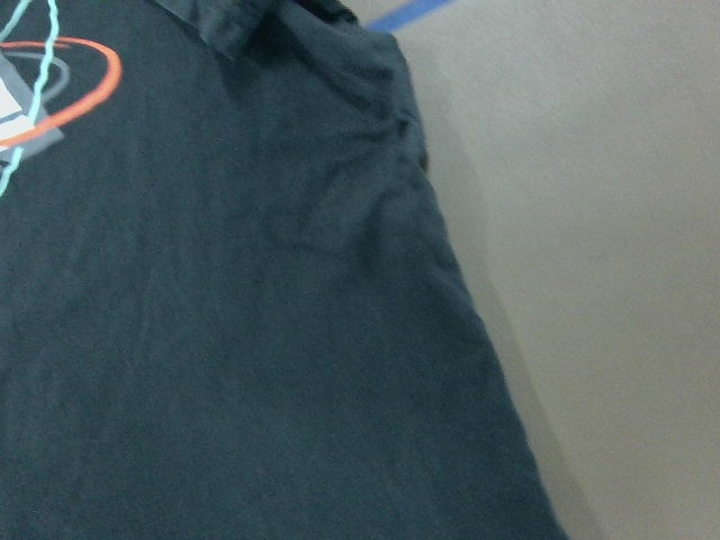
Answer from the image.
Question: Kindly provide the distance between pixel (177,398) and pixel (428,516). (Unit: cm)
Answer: 13.7

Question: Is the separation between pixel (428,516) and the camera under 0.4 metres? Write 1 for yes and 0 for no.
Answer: 1

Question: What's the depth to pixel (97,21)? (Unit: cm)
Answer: 31.2

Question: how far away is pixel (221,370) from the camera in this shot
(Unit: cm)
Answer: 26.0

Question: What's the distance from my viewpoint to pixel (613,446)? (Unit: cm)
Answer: 20.8

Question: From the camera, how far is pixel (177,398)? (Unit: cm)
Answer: 26.7

